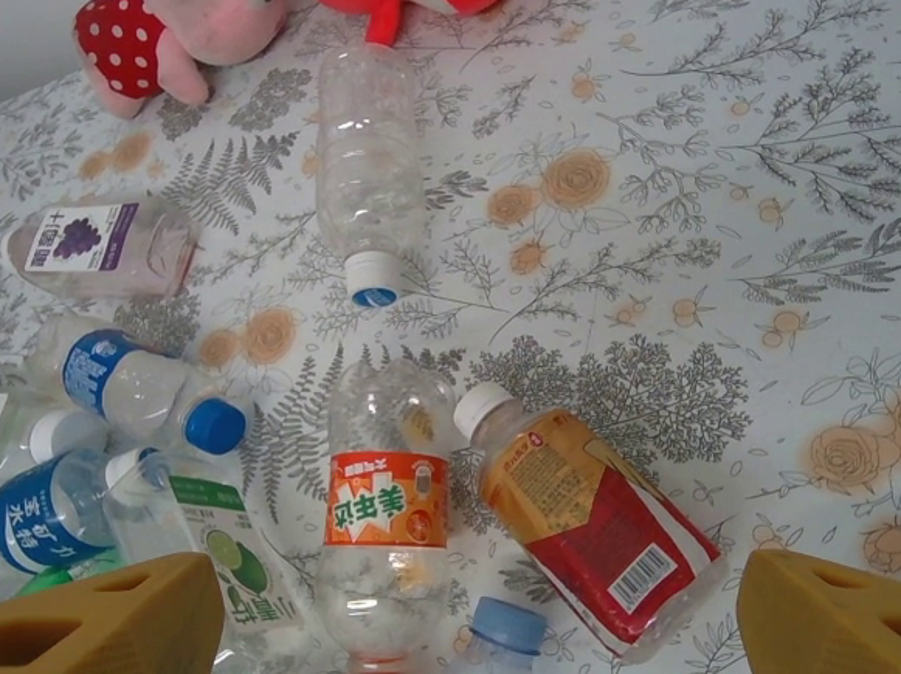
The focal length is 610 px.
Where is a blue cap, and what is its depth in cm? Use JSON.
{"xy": [503, 623], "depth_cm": 25.5}
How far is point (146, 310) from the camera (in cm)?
44.2
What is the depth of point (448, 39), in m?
0.429
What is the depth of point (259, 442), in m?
0.371
